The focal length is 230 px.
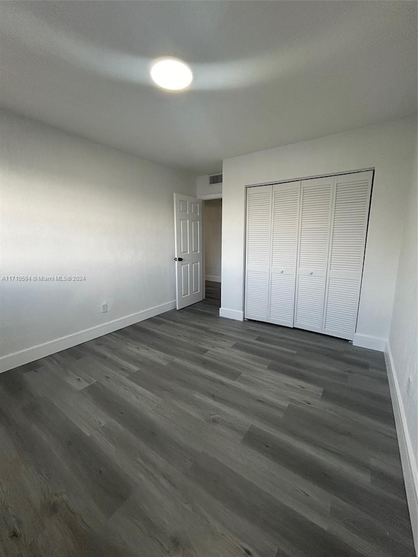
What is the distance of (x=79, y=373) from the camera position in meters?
2.28

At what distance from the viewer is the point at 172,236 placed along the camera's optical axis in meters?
4.17

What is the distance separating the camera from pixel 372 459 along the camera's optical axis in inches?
55.3

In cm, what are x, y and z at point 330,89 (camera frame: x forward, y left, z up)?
(184, -97, 152)

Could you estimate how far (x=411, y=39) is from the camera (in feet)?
4.52

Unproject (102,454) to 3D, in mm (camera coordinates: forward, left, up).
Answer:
(1438, 664, -1098)

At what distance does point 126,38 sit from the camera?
140 centimetres

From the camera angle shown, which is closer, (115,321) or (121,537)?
(121,537)

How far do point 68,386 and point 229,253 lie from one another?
2626 millimetres

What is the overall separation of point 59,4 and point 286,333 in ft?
11.4

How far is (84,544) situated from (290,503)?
0.98 metres

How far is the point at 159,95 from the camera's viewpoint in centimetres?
190

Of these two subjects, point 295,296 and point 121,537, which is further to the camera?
point 295,296

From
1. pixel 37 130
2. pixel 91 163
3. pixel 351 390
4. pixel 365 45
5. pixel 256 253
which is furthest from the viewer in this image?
pixel 256 253

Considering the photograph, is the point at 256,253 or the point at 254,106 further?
the point at 256,253

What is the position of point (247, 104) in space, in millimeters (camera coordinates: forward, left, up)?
(2047, -340, 1546)

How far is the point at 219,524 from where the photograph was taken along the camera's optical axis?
1085 millimetres

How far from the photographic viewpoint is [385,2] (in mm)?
1174

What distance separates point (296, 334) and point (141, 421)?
7.42 ft

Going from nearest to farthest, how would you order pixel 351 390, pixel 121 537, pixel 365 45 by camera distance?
pixel 121 537
pixel 365 45
pixel 351 390

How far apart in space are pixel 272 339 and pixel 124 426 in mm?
1979

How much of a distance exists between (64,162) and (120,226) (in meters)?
0.96

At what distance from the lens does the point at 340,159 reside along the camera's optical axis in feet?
8.75
